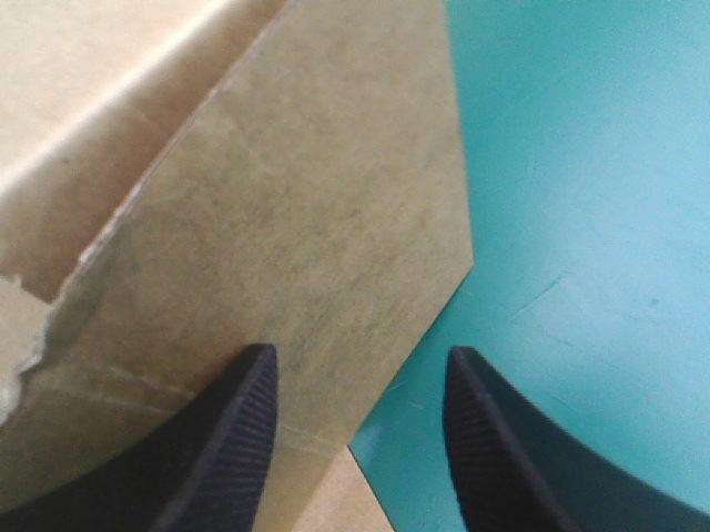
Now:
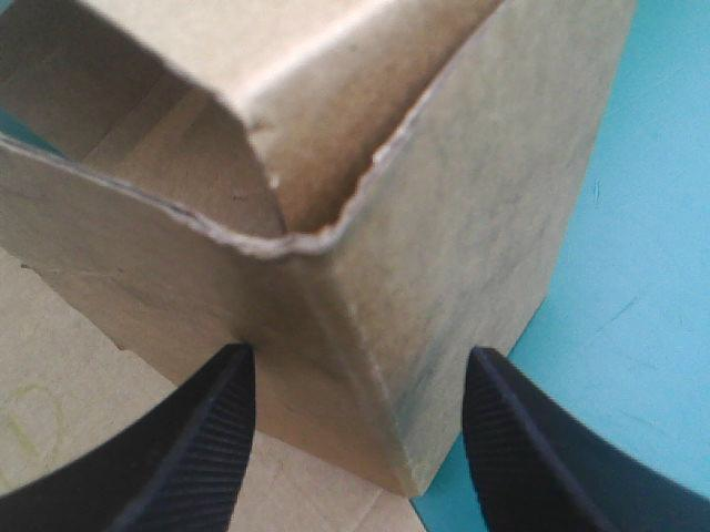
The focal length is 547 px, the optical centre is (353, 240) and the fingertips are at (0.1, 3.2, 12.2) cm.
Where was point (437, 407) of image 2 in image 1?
[325, 387]
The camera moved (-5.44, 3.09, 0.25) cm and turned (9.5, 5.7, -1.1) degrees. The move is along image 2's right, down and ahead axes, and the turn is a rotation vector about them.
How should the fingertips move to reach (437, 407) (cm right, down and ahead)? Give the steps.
Match in image 1: (325, 387)
Lens distortion: small
Without the rotation = (325, 387) rotated by (-9.5, -5.7, 1.1) degrees = (262, 491)
Parallax in x = 262 − 437 = -175 px
Pixels from centre = 262 − 353 = -91 px
Depth = (focal length × move right − pixels from centre × move ahead) ÷ parallax = (547 × (-5.44) − (-91) × 0.25) ÷ (-175) = (-2975.68 − (-22.75)) ÷ (-175) = -2952.93 ÷ (-175) = 16.9 cm
Right of the camera = (x − centre x) × depth ÷ focal length = (437 − 353) × 16.9 ÷ 547 = 2.6 cm
Down from the camera = (y − centre y) × depth ÷ focal length = (407 − 240) × 16.9 ÷ 547 = 5.2 cm
Offset = (right, down, depth) − fingertips = (2.6, 5.2, 16.9) − (0.1, 3.2, 12.2) = (2.5, 2.0, 4.7) cm
Would the fingertips close on that exact spot? no
